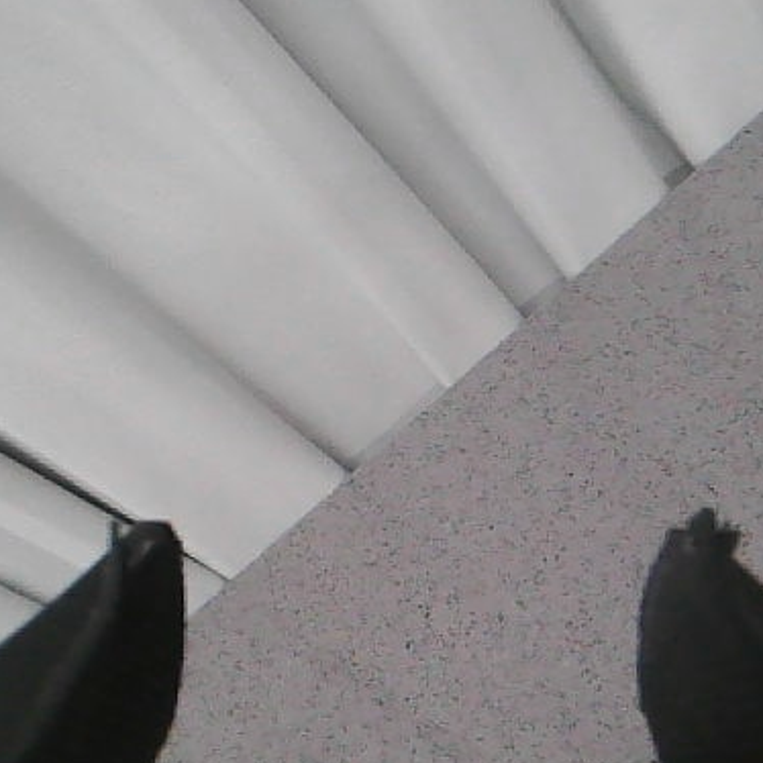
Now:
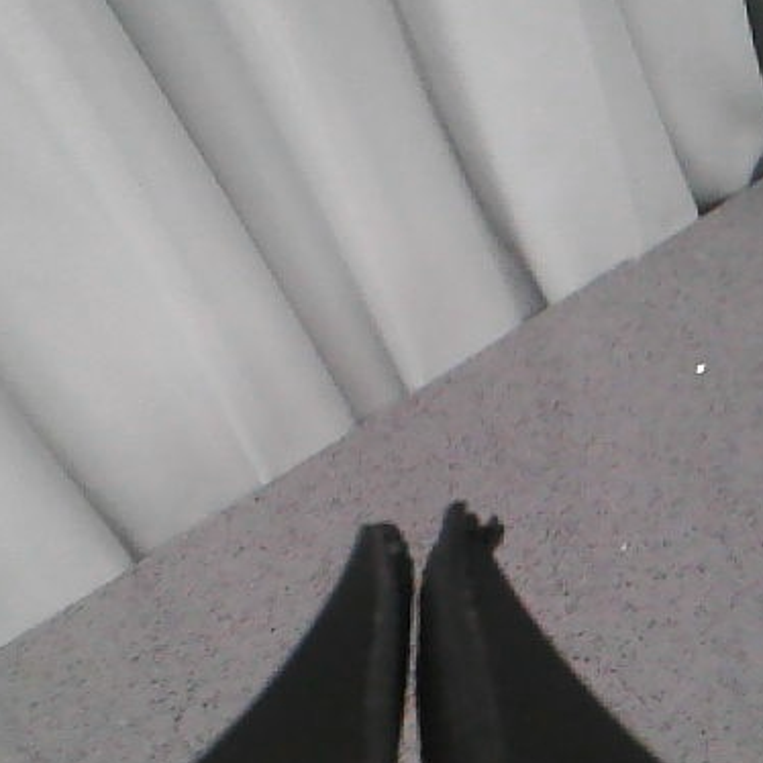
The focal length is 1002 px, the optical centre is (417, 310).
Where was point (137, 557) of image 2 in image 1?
[349, 469]
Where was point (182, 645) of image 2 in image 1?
[413, 549]
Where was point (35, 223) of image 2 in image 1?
[208, 200]
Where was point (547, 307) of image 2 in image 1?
[692, 170]
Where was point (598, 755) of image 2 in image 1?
on the gripper
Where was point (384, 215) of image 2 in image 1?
[527, 122]
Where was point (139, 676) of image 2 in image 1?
[382, 580]
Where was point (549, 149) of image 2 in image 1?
[681, 16]
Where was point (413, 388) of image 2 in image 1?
[570, 274]
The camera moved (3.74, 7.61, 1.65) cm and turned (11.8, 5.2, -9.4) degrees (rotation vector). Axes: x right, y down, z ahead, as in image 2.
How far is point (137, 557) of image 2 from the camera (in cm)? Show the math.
In image 1: (349, 469)
Lens distortion: small
Corrected for the turn = (349, 469) rotated by (-11.8, -5.2, 9.4) degrees = (206, 671)
Shift in y = 671 - 557 = 114 px
Pixels from centre = 671 - 310 = 361 px
Depth = (focal length × move down - pixels from centre × move ahead) / shift = (1002 × 7.61 - 361 × 1.65) / 114 = (7625.22 - 595.65) / 114 = 7029.57 / 114 = 61.7 cm
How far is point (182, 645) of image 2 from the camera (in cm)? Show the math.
In image 1: (413, 549)
Lens distortion: small
Corrected for the turn = (413, 549) rotated by (-11.8, -5.2, 9.4) degrees = (258, 771)
Shift in y = 771 - 645 = 126 px
Pixels from centre = 771 - 310 = 461 px
Depth = (focal length × move down - pixels from centre × move ahead) / shift = (1002 × 7.61 - 461 × 1.65) / 126 = (7625.22 - 760.65) / 126 = 6864.57 / 126 = 54.5 cm
